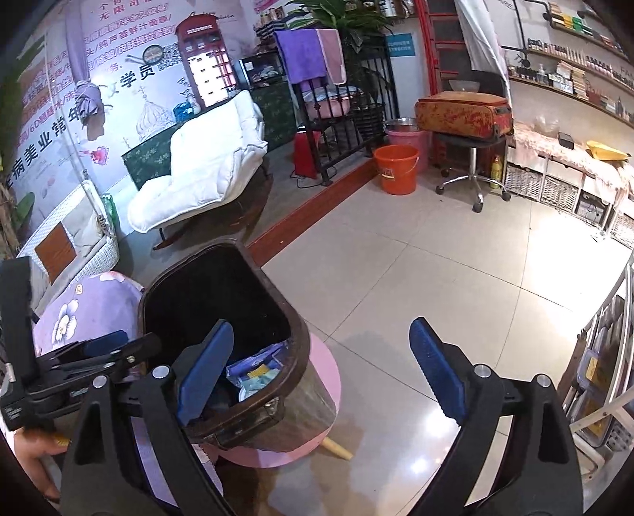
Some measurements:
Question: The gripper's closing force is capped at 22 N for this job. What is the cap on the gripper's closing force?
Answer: 22 N

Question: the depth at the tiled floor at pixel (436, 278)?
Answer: 36.1 in

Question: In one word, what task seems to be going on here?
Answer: Cleaning

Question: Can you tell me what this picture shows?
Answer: A wide-angle view of a cluttered room with a tiled floor, where dark gripper jaws with blue pads are near an open bin holding some crumpled packaging, with a white-covered chair, an orange bucket and shelves further back.

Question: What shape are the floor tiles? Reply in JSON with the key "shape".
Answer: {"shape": "square"}

